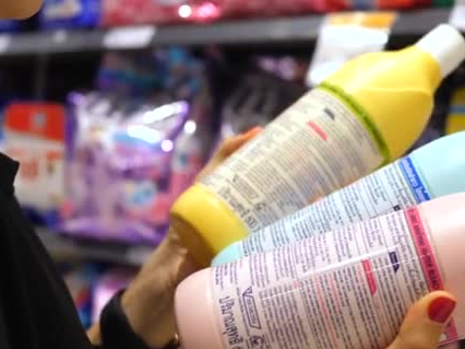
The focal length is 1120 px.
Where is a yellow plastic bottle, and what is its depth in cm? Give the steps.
Position in the image: (320, 143)
Edge pixels: (182, 240), (464, 41)
Size in the image = √((464 − 182)² + (240 − 41)²) = 345 px
Actual size ≈ 21.4 cm
Depth = focal length × actual size ÷ size in the image = 1120 × 21.4 ÷ 345 = 69.5 cm
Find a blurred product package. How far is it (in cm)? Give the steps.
Position in the image: (135, 147)
Edge pixels: (98, 236), (175, 50)
Size in the image = √((175 − 98)² + (236 − 50)²) = 201 px
Actual size ≈ 23.1 cm
Depth = focal length × actual size ÷ size in the image = 1120 × 23.1 ÷ 201 = 128.7 cm
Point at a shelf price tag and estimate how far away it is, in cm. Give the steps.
Position in the image: (347, 41)
Edge pixels: (307, 73), (394, 12)
Size in the image = √((394 − 307)² + (73 − 12)²) = 106 px
Actual size ≈ 10.0 cm
Depth = focal length × actual size ÷ size in the image = 1120 × 10.0 ÷ 106 = 105.7 cm
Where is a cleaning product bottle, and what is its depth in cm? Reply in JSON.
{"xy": [444, 177], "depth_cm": 64.0}
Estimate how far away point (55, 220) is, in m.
1.375
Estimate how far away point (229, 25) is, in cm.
119.2
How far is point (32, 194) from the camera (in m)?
1.354
